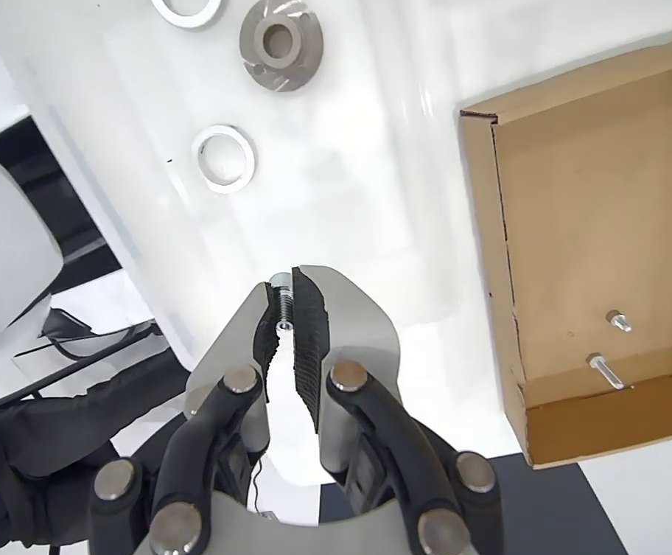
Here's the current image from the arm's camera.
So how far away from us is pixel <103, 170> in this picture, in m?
0.279 metres or so.

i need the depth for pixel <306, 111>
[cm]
Approximately 25.9 centimetres.

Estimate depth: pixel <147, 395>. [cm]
Close to 86.2 centimetres.

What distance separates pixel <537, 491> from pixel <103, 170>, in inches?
45.7 inches

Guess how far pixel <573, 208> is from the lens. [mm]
I'd estimate 286 millimetres.

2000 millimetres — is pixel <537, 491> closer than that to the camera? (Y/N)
Y

